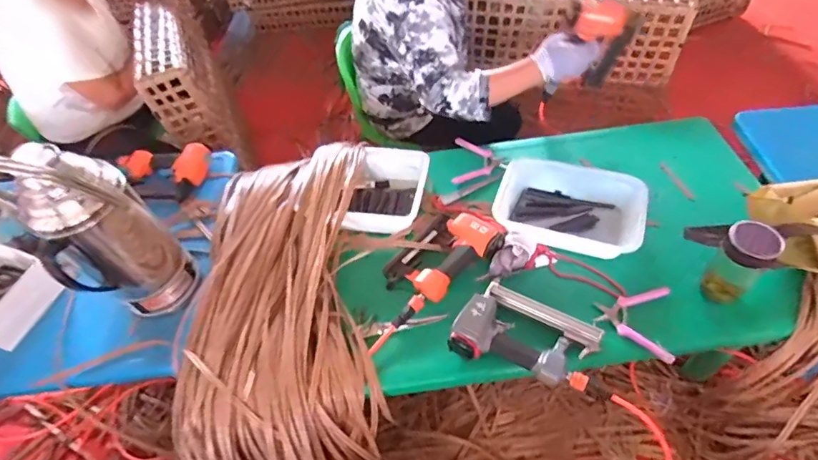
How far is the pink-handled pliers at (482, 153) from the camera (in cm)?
110.2
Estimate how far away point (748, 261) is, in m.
0.76
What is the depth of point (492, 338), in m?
0.76
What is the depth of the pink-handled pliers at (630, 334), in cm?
81.5
